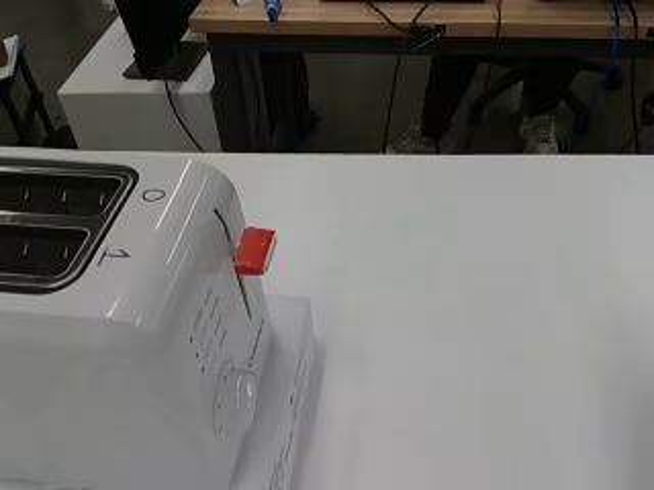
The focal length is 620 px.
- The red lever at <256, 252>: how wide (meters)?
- 0.019 meters
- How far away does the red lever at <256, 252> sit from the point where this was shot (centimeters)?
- 38.6 centimeters
